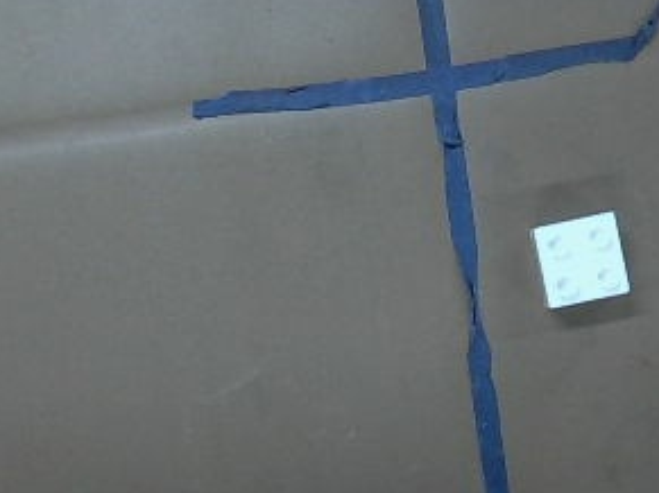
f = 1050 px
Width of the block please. 3.3cm
